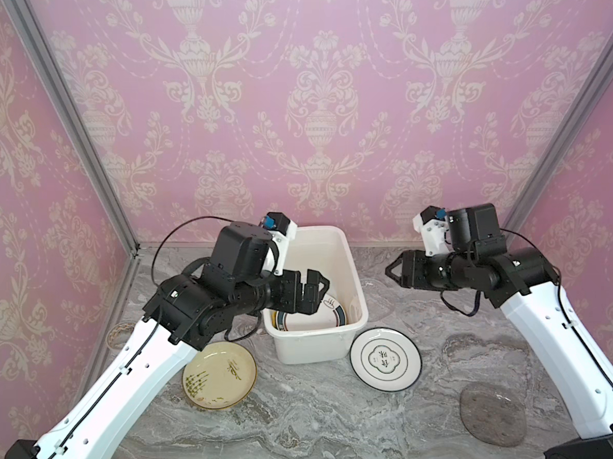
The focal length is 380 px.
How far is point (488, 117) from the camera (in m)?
0.94
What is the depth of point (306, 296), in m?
0.58
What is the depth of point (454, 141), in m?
0.99
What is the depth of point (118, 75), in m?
0.87
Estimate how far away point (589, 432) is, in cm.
43.1
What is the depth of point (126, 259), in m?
1.27
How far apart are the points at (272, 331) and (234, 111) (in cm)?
53.9
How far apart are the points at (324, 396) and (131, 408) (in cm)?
57.1
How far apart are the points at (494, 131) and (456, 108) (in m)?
0.13
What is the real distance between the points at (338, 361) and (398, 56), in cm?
71.7
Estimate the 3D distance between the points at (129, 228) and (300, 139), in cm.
61.5
